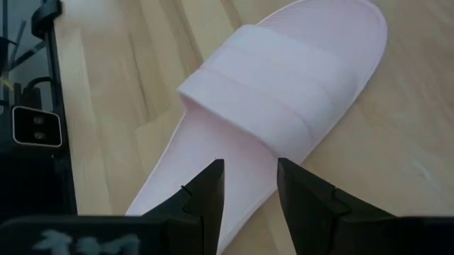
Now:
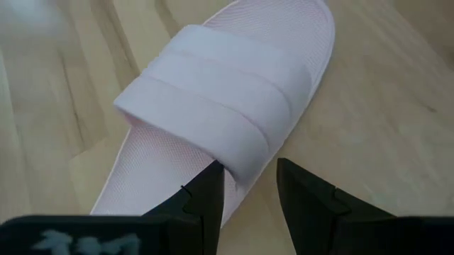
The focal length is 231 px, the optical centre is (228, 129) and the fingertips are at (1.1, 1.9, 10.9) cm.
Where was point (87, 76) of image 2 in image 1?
[153, 57]
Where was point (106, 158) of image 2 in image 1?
[168, 129]
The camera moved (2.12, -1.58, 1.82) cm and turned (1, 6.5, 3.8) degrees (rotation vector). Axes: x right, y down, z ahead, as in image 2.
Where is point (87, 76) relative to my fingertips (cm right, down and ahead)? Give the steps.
In image 1: (153, 57)
Lens distortion: small
With the camera's turn undone = (153, 57) rotated by (-1, -6.5, -3.8) degrees = (119, 64)
Shift in x = 119 - 87 = 32 px
Pixels from centre = 119 - 228 = -109 px
Depth = (focal length * move right - pixels from centre * move ahead) / shift = (231 * 2.12 - (-109) * 1.82) / 32 = (489.72 - (-198.38)) / 32 = 688.1 / 32 = 21.5 cm
Right of the camera: about -13.3 cm
Down from the camera: about -5.0 cm
Offset = (right, down, depth) - fingertips = (-13.3, -5.0, 21.5) - (1.1, 1.9, 10.9) = (-14.4, -6.9, 10.6) cm
If I closed now, would that point be between the fingertips? no
